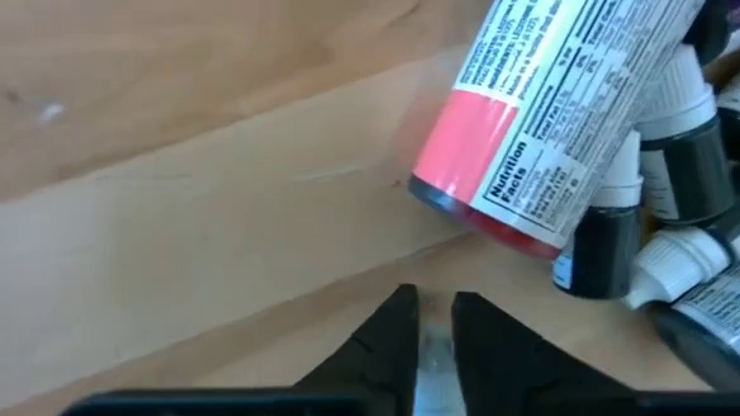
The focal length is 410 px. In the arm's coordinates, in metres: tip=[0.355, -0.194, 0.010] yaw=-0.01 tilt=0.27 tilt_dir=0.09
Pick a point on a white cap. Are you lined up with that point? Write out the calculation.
White cap: pixel (681, 260)
Spot straight below the gripper: (436, 303)
Offset right in the image ≈ 0.058 m
Offset up in the image ≈ 0.014 m
Image right, in the arm's axes = (cos(yaw), sin(yaw)) = (cos(-0.01), sin(-0.01)) = (1.000, -0.010)
Image up, in the arm's axes = (-sin(yaw), cos(yaw)) = (0.010, 1.000)
Move = offset right × image right + offset up × image up = 0.058 × (1.000, -0.010) + 0.014 × (0.010, 1.000) = (0.058, 0.013) m
Target = tip + move = (0.355, -0.194) + (0.058, 0.013) = (0.413, -0.181) m
Length of the move = √(0.058² + 0.013²) = 0.059 m
Lined up (within 0.02 m)? 0.059 ≥ 0.02, so no
